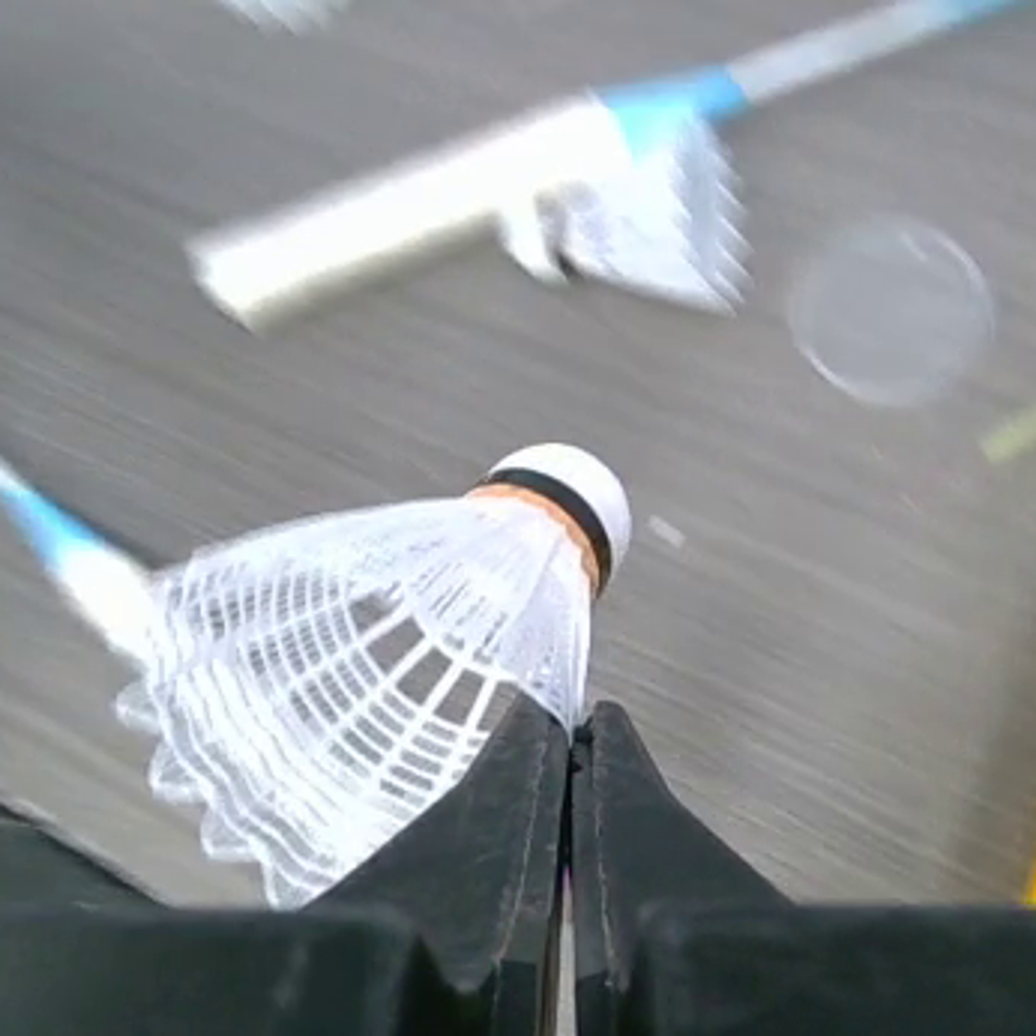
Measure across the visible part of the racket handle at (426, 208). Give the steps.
Physical span ≈ 16.2 cm
Edge pixels: (208, 289), (623, 136)
Span in pixels = √((623 − 208)² + (289 − 136)²) = 442 px
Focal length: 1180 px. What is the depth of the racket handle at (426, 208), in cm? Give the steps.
Distance from the camera = focal length × physical span ÷ span in pixels = 1180 × 16.2 ÷ 442 = 43.2 cm
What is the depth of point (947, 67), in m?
0.43
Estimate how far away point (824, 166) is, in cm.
42.9
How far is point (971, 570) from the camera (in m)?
0.38
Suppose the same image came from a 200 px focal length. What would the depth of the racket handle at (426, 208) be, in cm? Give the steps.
Distance from the camera = focal length × physical span ÷ span in pixels = 200 × 16.2 ÷ 442 = 7.3 cm
